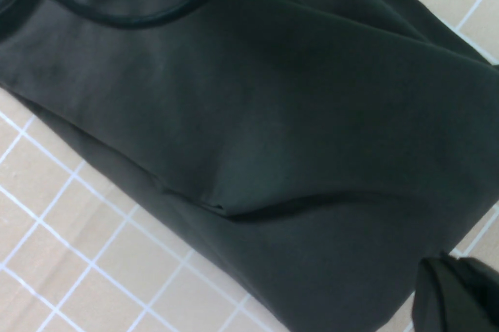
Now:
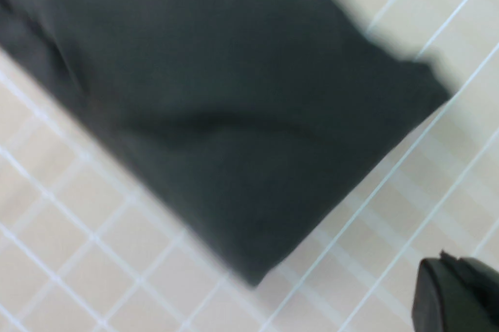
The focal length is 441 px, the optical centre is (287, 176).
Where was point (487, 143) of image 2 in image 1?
out of view
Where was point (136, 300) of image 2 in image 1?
out of view
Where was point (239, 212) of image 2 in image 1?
[314, 285]
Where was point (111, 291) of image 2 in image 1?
out of view
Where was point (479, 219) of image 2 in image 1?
out of view
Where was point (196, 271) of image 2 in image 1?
out of view
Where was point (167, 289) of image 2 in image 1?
out of view
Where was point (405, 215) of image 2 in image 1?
out of view
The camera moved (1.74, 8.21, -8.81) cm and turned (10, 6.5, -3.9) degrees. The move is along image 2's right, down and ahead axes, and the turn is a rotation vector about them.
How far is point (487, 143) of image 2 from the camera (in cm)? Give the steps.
Match in image 1: out of view, so can't triangulate
Depth ≈ 40.9 cm
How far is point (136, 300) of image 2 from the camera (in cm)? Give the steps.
Match in image 1: out of view, so can't triangulate
Depth ≈ 34.8 cm
